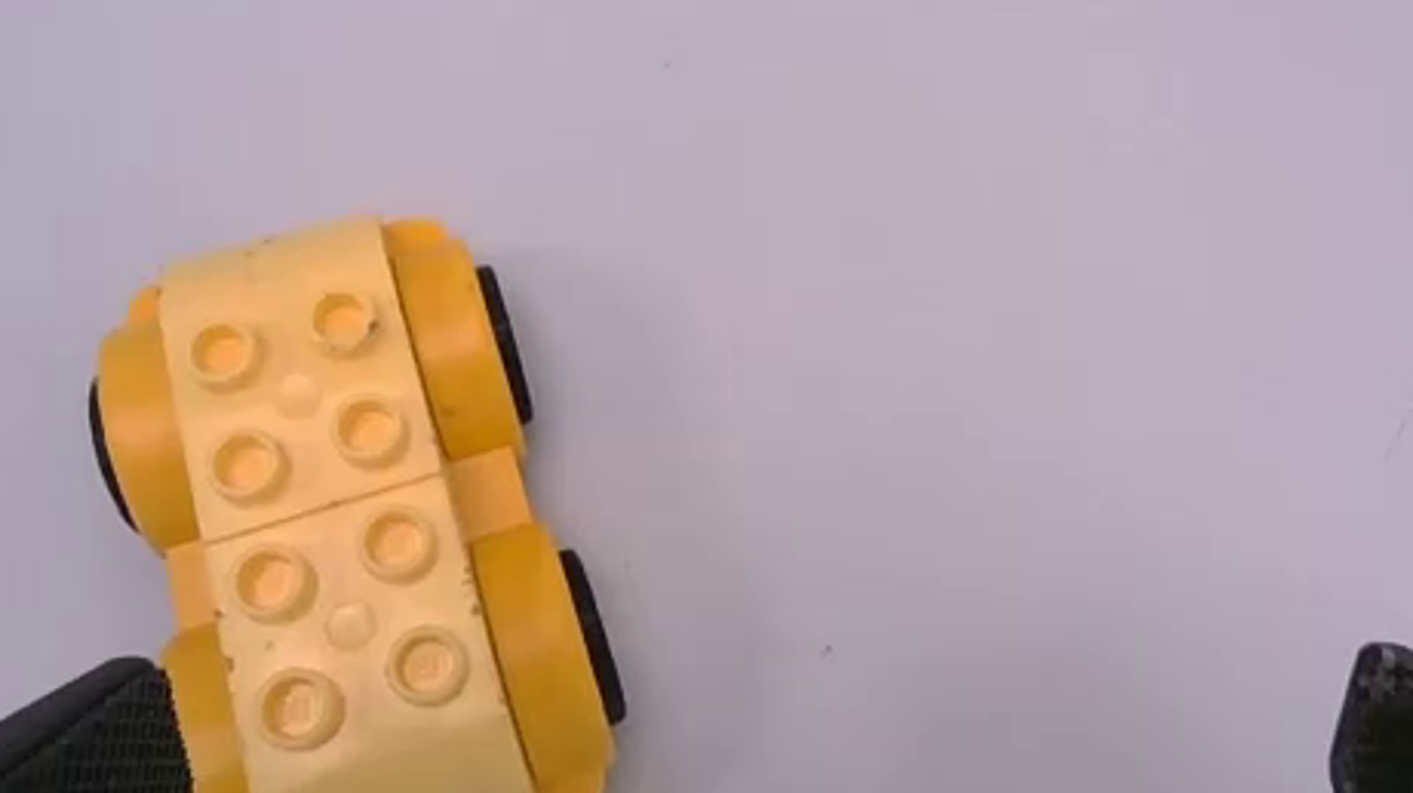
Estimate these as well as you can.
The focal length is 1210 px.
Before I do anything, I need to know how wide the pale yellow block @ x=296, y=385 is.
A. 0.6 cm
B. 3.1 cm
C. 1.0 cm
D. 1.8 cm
B.
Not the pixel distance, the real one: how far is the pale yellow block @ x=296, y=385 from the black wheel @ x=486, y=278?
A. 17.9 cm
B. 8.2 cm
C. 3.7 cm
C.
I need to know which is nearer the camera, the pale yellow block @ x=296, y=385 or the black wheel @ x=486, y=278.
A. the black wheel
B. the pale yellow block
B.
